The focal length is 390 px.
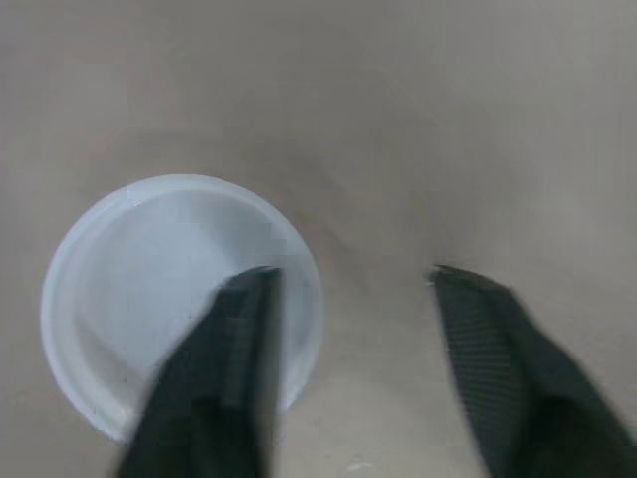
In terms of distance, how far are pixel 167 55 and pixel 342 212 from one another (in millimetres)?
62

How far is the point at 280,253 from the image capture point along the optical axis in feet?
0.326

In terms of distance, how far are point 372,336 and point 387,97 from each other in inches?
2.39

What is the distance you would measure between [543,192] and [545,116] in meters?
0.019

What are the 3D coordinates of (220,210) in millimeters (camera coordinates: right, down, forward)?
(-25, -7, 98)

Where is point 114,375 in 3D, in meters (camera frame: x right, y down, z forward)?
(-0.053, 0.035, 0.098)

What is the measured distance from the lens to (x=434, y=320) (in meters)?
0.100

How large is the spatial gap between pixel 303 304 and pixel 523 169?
0.065m

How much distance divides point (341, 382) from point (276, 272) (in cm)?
3.3

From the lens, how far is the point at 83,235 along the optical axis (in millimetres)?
97

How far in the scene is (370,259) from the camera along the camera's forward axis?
0.327ft

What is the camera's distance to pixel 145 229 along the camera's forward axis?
9.8 centimetres

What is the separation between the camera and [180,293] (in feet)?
0.330

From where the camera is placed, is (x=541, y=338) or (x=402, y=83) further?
(x=402, y=83)

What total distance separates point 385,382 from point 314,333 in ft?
0.071

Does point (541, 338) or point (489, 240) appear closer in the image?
point (541, 338)

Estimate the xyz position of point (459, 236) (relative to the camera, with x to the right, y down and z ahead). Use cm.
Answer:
(3.5, -0.1, 9.9)

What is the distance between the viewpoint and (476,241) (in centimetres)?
9.9

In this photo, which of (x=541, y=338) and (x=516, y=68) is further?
(x=516, y=68)

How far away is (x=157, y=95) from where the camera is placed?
0.101 m

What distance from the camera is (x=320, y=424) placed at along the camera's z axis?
97 millimetres
